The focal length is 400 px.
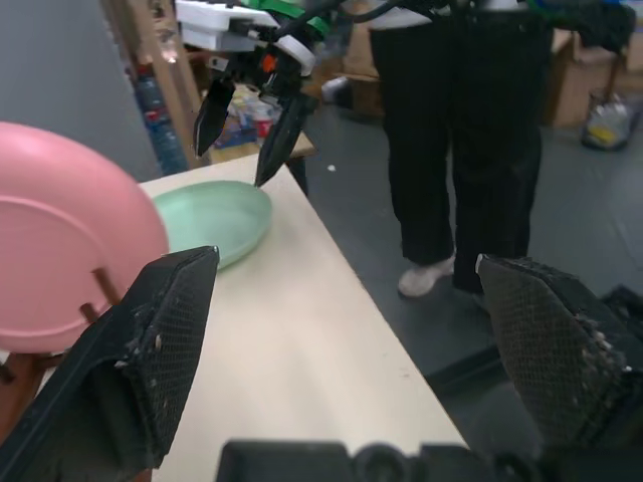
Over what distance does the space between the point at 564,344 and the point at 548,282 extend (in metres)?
0.013

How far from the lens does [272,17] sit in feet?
0.974

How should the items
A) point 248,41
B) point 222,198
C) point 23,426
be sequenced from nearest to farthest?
point 23,426, point 248,41, point 222,198

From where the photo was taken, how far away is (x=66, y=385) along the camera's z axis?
5.5 centimetres

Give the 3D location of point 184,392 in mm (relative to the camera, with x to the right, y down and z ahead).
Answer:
(-27, 30, 78)

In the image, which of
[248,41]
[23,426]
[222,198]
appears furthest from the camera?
[222,198]

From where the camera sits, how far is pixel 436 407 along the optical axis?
0.288m

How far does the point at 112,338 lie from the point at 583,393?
7.6 centimetres

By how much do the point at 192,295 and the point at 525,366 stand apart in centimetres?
7.1

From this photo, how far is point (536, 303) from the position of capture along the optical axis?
78mm

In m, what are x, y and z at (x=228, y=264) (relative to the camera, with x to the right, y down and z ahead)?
(-0.101, 0.025, 0.434)

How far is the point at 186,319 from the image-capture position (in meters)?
0.078

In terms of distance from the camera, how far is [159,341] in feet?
0.216

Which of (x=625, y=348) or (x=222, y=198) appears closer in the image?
(x=625, y=348)

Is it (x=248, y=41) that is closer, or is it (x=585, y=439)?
(x=585, y=439)

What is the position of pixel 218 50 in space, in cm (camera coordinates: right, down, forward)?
(-7.2, -13.4, 27.4)

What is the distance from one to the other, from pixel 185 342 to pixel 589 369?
2.80 inches

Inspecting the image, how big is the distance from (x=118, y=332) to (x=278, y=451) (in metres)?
0.032

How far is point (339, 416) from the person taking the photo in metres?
0.287

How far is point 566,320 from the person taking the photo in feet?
0.225

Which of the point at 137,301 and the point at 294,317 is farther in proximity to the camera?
the point at 294,317

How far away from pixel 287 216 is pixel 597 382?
0.443 meters

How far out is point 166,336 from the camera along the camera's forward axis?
0.068 meters
